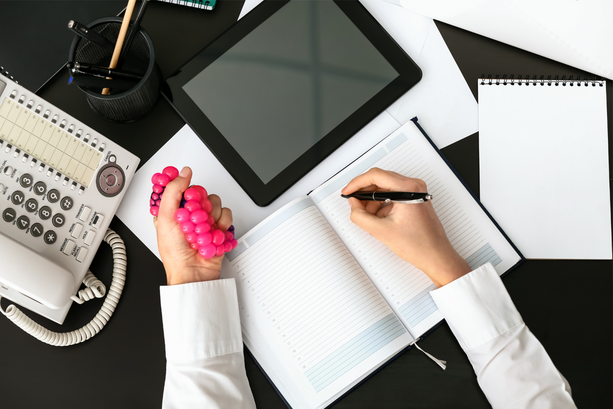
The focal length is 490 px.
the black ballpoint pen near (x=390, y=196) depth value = 51 cm
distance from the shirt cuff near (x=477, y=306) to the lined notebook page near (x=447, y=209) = 11 cm
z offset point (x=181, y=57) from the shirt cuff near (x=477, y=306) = 10 cm
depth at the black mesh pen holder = 57 cm
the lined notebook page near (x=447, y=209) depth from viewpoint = 57 cm
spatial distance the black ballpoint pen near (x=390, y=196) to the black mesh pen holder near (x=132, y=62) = 34 cm
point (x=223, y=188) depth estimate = 58 cm
